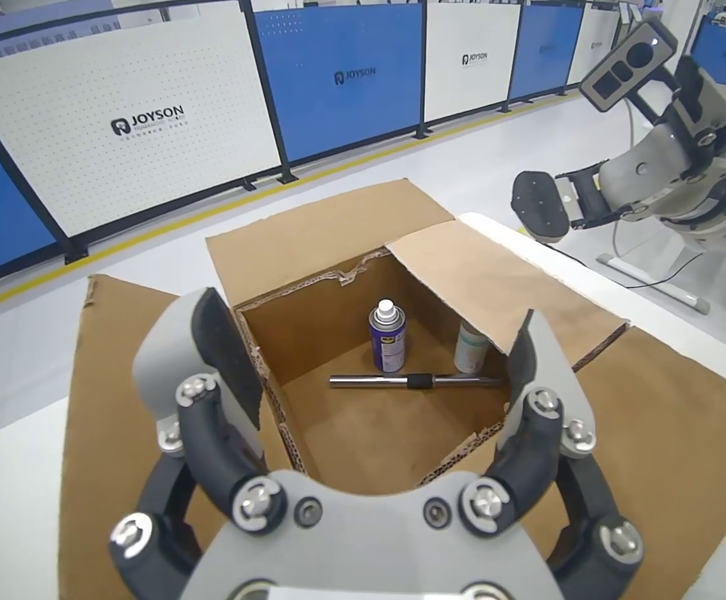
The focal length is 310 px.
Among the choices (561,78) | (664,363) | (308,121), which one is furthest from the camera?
(561,78)

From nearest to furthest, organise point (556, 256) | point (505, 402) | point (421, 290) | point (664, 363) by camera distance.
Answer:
point (664, 363) < point (505, 402) < point (421, 290) < point (556, 256)

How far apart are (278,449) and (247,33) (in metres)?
2.49

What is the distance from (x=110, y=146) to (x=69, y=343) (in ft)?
3.80

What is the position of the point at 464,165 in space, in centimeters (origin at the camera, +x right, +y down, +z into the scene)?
(83.2, -110.7, 247.0)

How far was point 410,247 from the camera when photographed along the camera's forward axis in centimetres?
36.9

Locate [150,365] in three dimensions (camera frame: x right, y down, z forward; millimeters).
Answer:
(-54, 17, 77)

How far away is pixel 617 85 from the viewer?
0.22 meters

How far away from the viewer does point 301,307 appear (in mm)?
361

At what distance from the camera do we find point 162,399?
0.258 feet

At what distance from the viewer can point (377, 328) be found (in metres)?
0.36

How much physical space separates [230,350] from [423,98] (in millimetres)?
3397

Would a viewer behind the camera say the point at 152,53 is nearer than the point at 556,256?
No

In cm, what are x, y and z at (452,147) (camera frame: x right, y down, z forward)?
(82.5, -140.6, 276.2)

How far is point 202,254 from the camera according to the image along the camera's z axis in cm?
180.9

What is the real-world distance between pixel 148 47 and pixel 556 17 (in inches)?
163.92

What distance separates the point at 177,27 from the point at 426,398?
2368 mm

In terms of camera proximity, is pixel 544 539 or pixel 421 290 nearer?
pixel 544 539

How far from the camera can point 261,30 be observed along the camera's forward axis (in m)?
1.87

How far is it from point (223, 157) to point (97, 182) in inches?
30.04

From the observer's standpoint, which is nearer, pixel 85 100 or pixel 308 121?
pixel 85 100

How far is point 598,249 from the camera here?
4.927 ft

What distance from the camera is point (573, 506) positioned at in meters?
0.07
